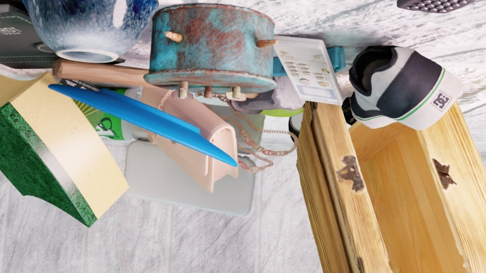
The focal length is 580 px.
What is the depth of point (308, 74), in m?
0.61
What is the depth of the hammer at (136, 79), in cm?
68.8
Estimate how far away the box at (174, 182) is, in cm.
89.9
